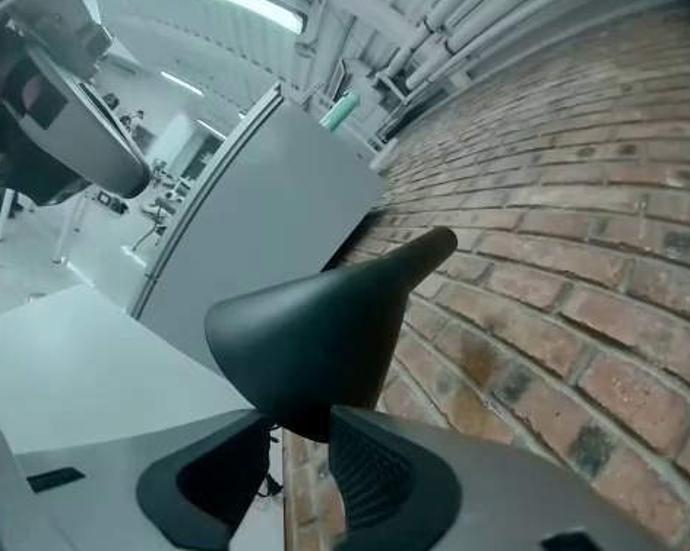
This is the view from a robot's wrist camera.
The depth at point column 269, row 259 is 74.5 centimetres.
Between point column 239, row 219 and point column 480, row 278, the object deeper in the scene is point column 239, row 219.
The depth of point column 374, row 98 exceeds that of point column 421, row 352 by 131.4 centimetres.
Comparing point column 202, row 160 with point column 306, row 146, the object at greater depth is point column 202, row 160.
distance from point column 480, row 278 to point column 421, row 352 is roughly 15.1 centimetres
